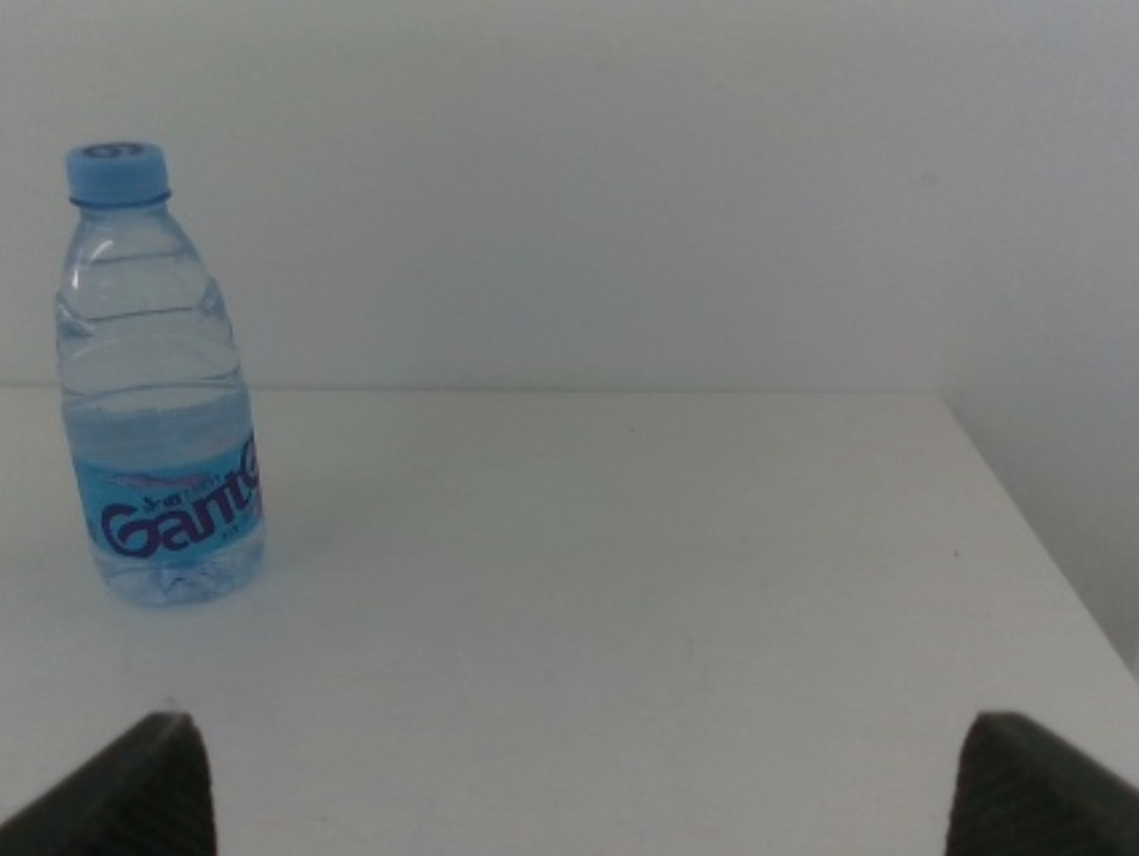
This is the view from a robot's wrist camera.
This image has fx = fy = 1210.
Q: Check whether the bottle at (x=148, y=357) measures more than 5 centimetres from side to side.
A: Yes
